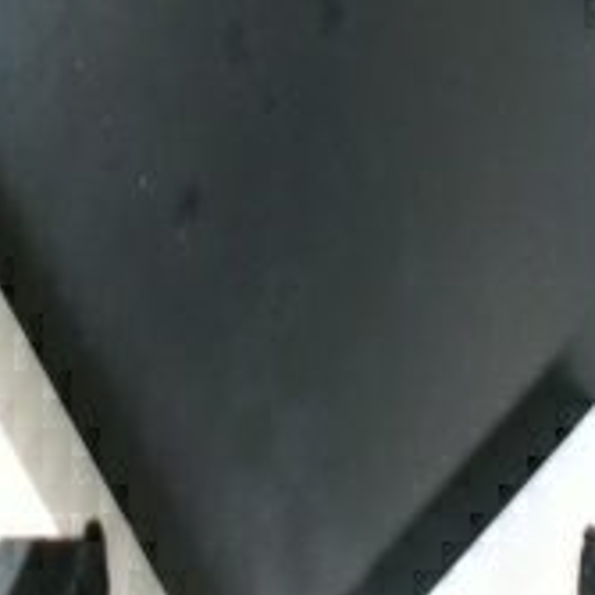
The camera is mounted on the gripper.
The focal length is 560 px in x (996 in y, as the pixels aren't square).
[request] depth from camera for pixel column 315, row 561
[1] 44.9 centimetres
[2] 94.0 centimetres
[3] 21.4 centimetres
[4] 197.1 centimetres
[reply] [3] 21.4 centimetres
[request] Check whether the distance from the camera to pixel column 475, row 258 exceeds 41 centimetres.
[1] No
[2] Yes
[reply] [1] No
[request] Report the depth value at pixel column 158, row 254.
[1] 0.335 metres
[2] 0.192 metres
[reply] [2] 0.192 metres
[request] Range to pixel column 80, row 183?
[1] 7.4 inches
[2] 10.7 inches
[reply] [1] 7.4 inches
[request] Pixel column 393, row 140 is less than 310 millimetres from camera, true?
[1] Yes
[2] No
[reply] [1] Yes
